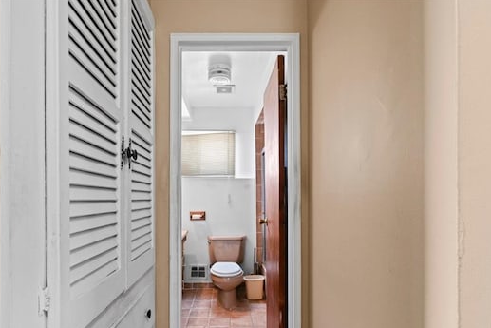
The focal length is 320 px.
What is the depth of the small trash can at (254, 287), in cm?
387.5
